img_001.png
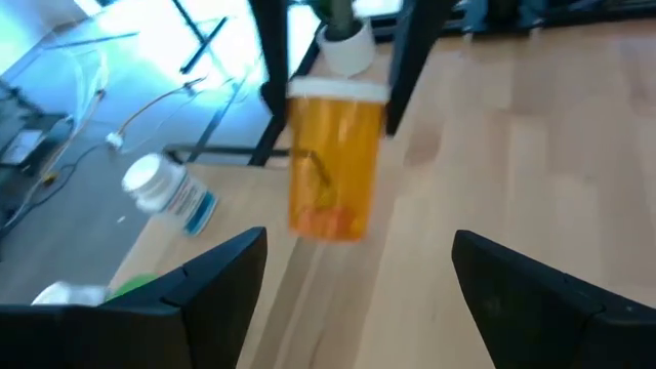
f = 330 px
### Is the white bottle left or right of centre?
Left

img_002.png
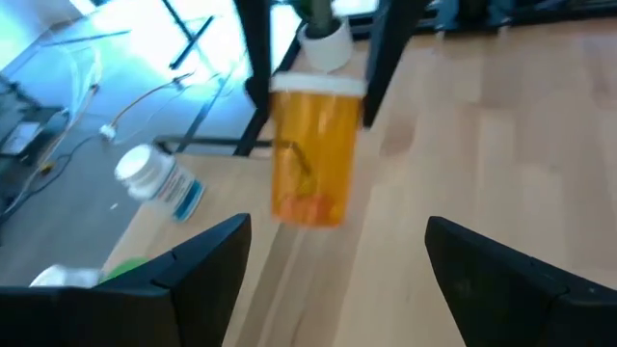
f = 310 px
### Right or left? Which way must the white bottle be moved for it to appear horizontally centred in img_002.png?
Right

